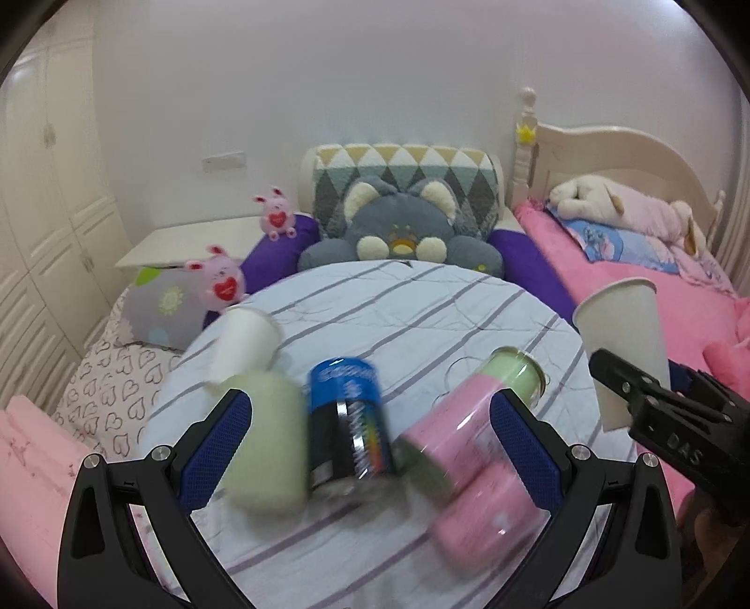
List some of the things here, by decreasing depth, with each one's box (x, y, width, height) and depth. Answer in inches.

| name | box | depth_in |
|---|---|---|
| triangle patterned cushion | [313, 144, 186, 96] | 34.5 |
| gray floral pillow | [115, 267, 92, 84] | 33.5 |
| gray plush toy | [298, 176, 205, 101] | 32.5 |
| pink pig toy | [254, 187, 42, 54] | 31.9 |
| pink pig toy | [184, 245, 64, 68] | 21.6 |
| black and blue can | [309, 357, 86, 142] | 6.8 |
| pink cylindrical object | [397, 374, 106, 124] | 6.8 |
| pink cylindrical object | [430, 461, 119, 109] | 5.3 |

